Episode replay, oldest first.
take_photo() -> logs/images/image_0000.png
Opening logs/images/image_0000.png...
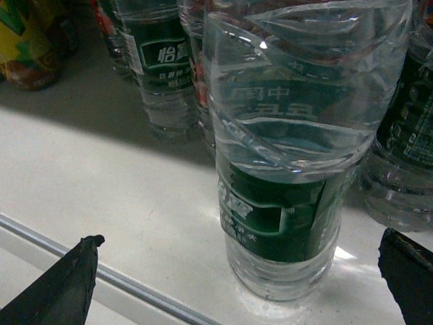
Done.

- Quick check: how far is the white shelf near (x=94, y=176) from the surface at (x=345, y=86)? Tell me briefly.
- About 24.4 cm, straight-line.
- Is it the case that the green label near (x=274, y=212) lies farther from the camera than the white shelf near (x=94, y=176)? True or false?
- False
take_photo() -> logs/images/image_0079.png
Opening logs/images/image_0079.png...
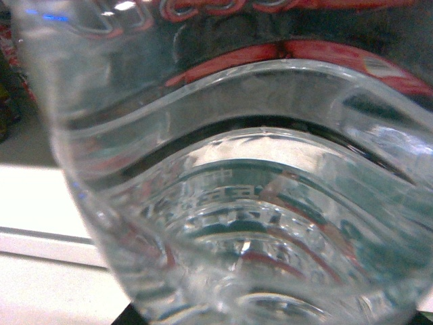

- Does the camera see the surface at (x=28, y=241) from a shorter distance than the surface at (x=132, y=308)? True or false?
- False
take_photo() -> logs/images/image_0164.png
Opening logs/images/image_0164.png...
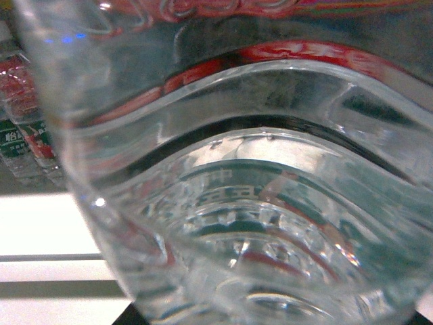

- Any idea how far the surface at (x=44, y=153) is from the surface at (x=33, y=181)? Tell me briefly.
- It's about 8.2 cm.
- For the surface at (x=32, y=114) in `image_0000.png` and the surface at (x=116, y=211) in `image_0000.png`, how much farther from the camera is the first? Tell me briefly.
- Around 10.7 cm deeper.
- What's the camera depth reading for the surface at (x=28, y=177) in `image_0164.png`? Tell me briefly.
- Approximately 37.0 cm.
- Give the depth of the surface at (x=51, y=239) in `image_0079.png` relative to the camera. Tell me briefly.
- Approximately 31.4 cm.
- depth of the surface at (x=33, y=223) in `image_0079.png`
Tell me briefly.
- The camera is 33.0 cm from the surface at (x=33, y=223) in `image_0079.png`.
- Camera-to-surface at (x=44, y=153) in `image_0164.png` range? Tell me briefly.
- The camera is 32.8 cm from the surface at (x=44, y=153) in `image_0164.png`.
